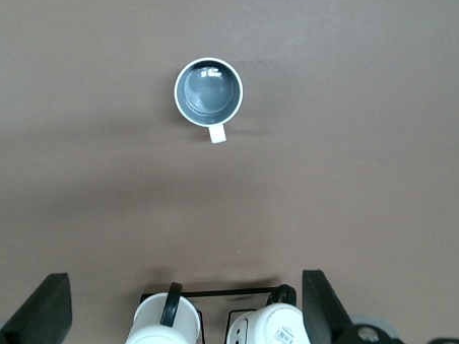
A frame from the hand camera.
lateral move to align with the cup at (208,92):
Right: 0.9 cm.
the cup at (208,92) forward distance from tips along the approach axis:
40.8 cm.
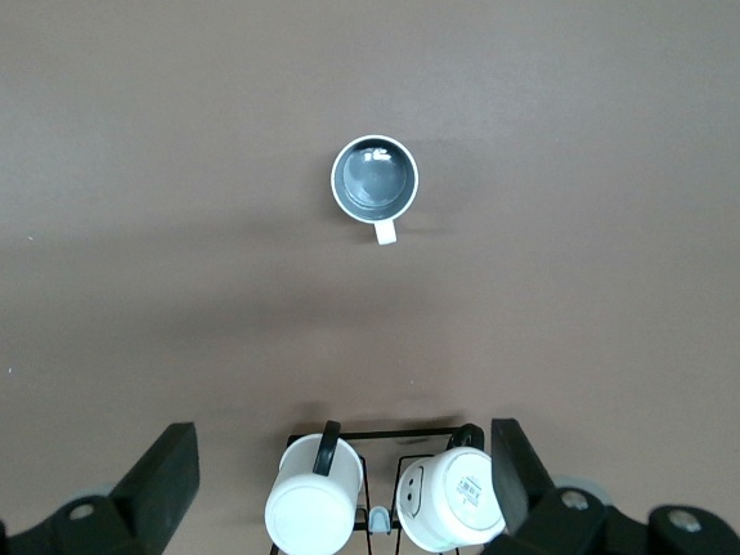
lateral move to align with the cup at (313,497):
Left: 5.0 cm.
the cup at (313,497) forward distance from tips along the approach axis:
29.9 cm.
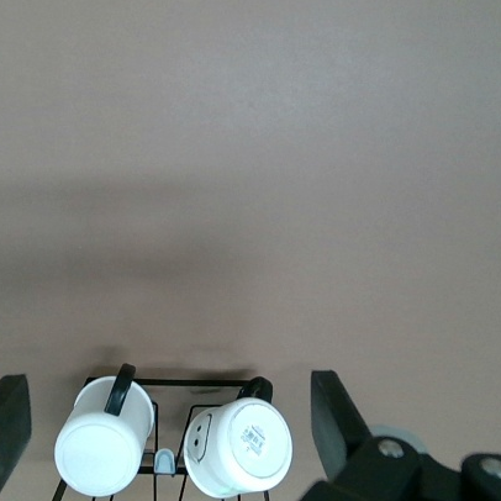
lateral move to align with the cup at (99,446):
Left: 9.2 cm.
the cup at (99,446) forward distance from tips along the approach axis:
29.7 cm.
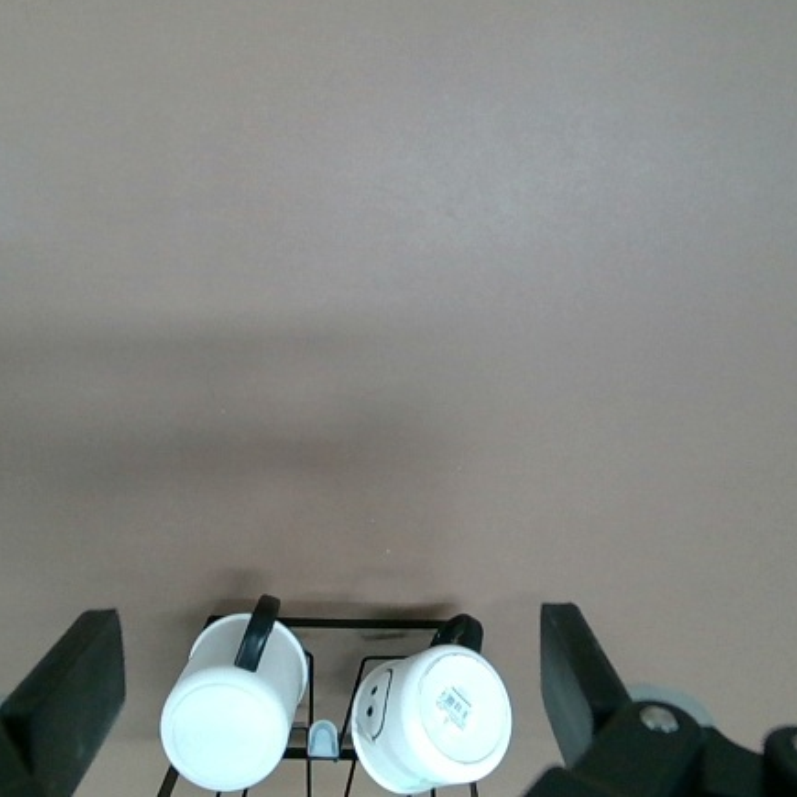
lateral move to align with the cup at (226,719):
Left: 9.2 cm.
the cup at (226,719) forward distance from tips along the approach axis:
29.7 cm.
